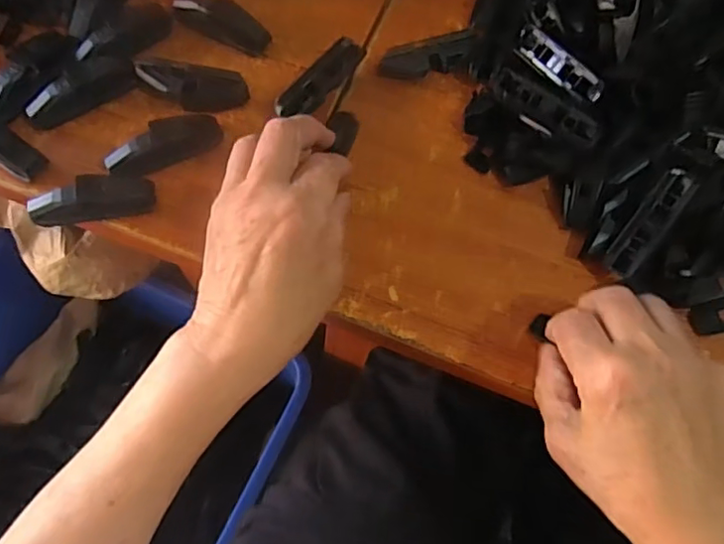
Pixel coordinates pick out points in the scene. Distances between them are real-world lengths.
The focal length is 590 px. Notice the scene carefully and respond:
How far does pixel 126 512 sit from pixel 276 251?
0.15 metres

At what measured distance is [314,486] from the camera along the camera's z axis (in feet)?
1.34

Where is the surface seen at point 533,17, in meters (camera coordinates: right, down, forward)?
(0.120, -0.179, 0.414)

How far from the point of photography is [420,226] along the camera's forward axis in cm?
38.3

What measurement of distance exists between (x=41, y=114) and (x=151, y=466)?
0.796ft

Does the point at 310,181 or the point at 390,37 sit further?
the point at 390,37

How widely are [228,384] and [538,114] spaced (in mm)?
257

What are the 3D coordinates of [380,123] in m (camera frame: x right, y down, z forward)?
(0.013, -0.102, 0.405)

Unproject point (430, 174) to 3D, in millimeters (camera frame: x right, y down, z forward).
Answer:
(46, -65, 394)

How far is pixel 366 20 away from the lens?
44.1 cm

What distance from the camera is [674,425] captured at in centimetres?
26.7

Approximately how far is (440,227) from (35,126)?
10.87 inches

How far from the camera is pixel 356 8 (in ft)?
1.46

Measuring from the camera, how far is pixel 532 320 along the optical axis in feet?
1.19

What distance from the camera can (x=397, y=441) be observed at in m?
0.41

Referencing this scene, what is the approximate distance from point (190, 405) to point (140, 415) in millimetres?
29

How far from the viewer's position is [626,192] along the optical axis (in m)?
0.37

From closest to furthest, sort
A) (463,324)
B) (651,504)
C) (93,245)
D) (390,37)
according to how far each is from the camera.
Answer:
(651,504), (463,324), (390,37), (93,245)

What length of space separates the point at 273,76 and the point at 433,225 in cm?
15.7

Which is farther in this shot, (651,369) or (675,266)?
(675,266)

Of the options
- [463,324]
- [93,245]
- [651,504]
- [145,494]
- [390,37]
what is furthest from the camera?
[93,245]

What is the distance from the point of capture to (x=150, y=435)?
29.5 cm

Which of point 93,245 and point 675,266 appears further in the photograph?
point 93,245
